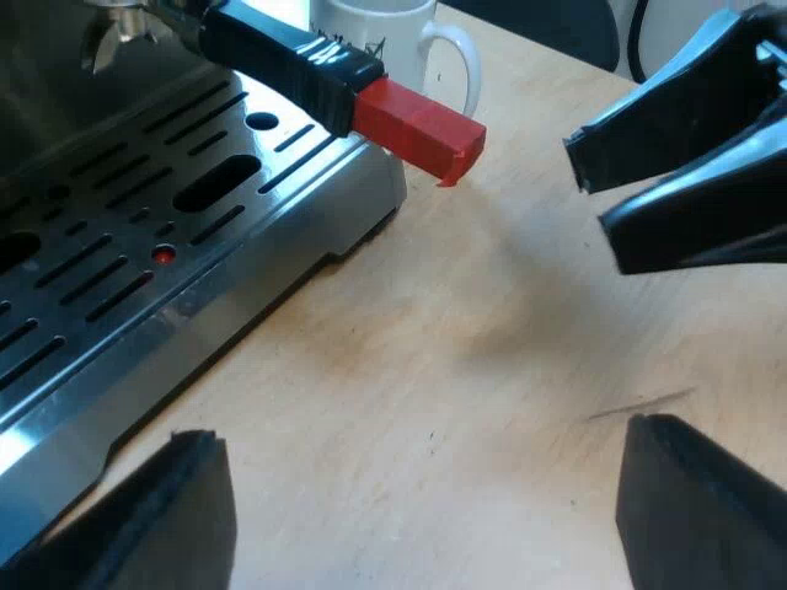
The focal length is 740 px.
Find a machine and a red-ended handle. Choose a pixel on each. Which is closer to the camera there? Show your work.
Machine: pixel (183, 246), depth ~ 35.0 cm
Red-ended handle: pixel (412, 123), depth ~ 26.2 cm
Comparison: 26.2 < 35.0
Closer: red-ended handle
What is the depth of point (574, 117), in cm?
57.1
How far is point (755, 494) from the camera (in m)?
0.088
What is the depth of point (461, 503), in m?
0.342
